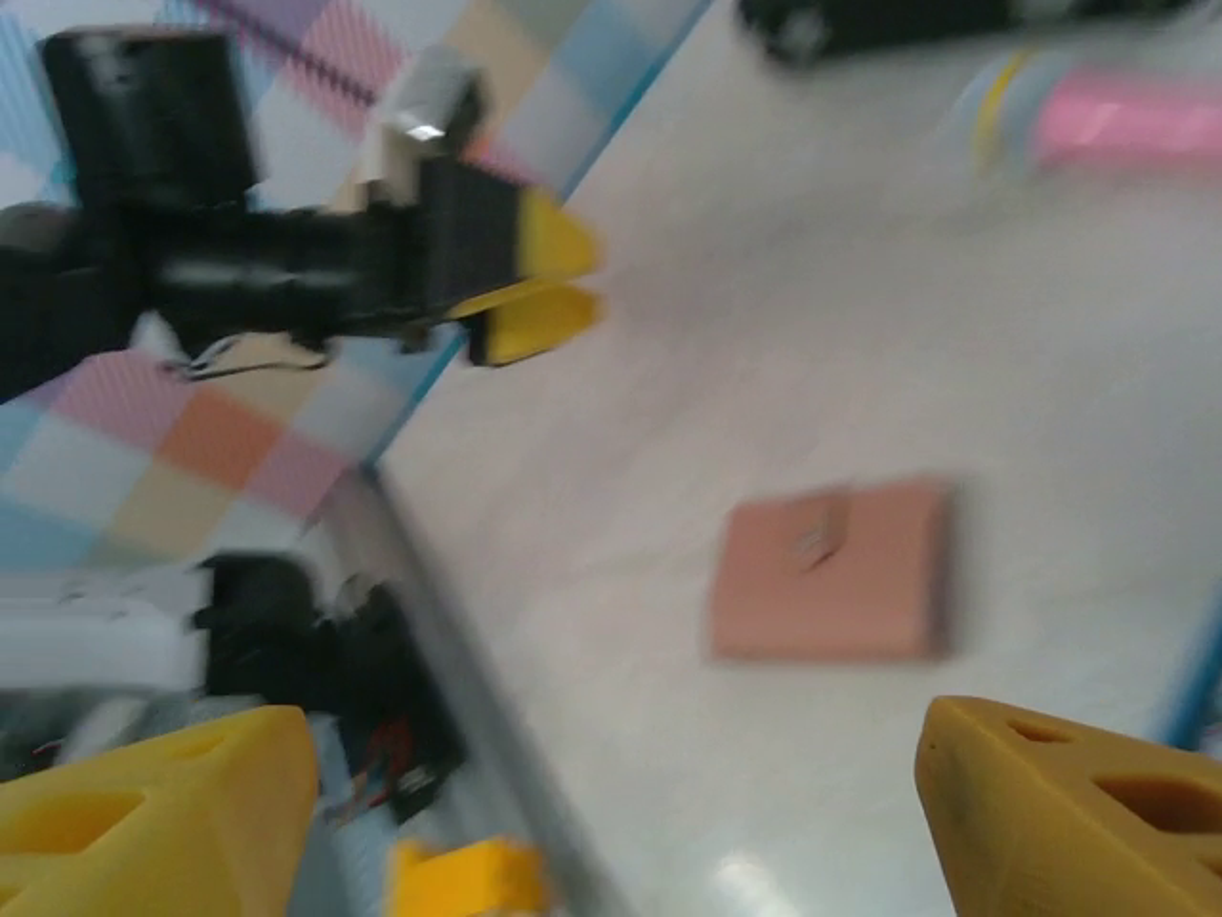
What width must the gripper clear to close on the card holder at 833,570? Write numbers in words.
=> ten centimetres
Tell me the distance from the viewpoint to the card holder at 833,570. Write numbers in words.
=> thirty-two centimetres
